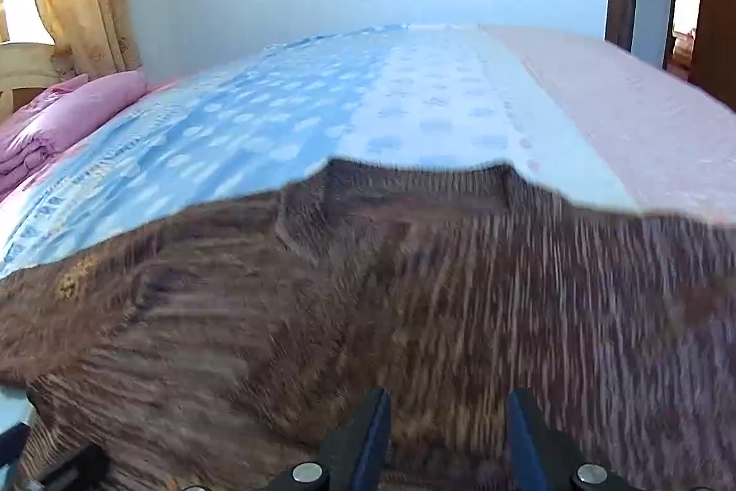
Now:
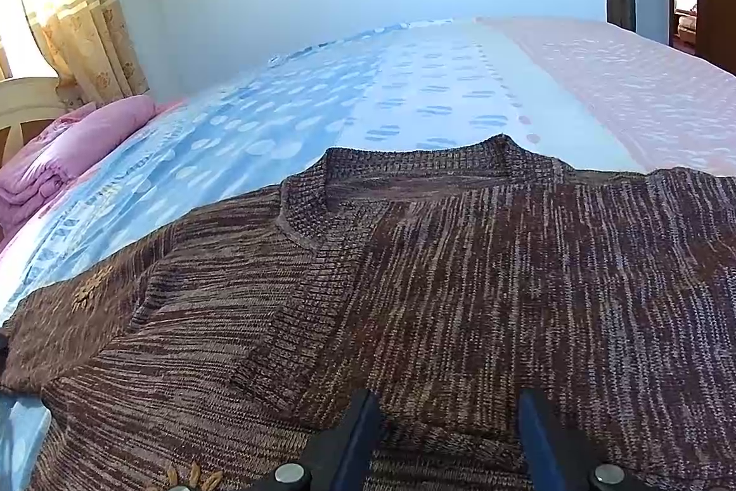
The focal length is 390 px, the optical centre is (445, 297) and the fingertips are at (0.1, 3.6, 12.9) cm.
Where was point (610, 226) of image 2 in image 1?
[605, 268]
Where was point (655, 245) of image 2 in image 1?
[646, 290]
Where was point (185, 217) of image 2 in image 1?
[180, 214]
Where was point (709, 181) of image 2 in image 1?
[701, 230]
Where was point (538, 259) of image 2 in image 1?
[537, 294]
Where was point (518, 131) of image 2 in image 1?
[518, 156]
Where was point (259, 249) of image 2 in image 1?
[258, 258]
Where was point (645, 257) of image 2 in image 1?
[637, 301]
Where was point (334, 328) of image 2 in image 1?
[337, 351]
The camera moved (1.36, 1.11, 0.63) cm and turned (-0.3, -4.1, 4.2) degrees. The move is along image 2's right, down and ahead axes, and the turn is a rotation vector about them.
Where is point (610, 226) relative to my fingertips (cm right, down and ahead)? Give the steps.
In image 1: (605, 268)
Lens distortion: small
Without the rotation = (605, 268) rotated by (0.3, 4.1, -4.2) degrees = (636, 252)
Shift in x = 636 - 610 = 26 px
Pixels from centre = 636 - 445 = 191 px
Depth = (focal length · move right - pixels from centre · move ahead) / shift = (390 · 1.36 - 191 · 0.63) / 26 = (530.4 - 120.33) / 26 = 410.07 / 26 = 15.8 cm
Right of the camera ≈ 7.2 cm
Down from the camera ≈ -3.1 cm
Offset = (right, down, depth) - fingertips = (7.2, -3.1, 15.8) - (0.1, 3.6, 12.9) = (7.1, -6.7, 2.9) cm
Between the fingers? no
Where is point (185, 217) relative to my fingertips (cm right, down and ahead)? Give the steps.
In image 1: (180, 214)
Lens distortion: significant, but it mostly cancels in the depth
Without the rotation = (180, 214) rotated by (0.3, 4.1, -4.2) degrees = (214, 233)
Shift in x = 214 - 185 = 29 px
Pixels from centre = 214 - 445 = -231 px
Depth = (focal length · move right - pixels from centre · move ahead) / shift = (390 · 1.36 - (-231) · 0.63) / 29 = (530.4 - (-145.53)) / 29 = 675.93 / 29 = 23.3 cm
Right of the camera ≈ -18.9 cm
Down from the camera ≈ -5.8 cm
Offset = (right, down, depth) - fingertips = (-18.9, -5.8, 23.3) - (0.1, 3.6, 12.9) = (-19.0, -9.4, 10.4) cm
Between the fingers? no
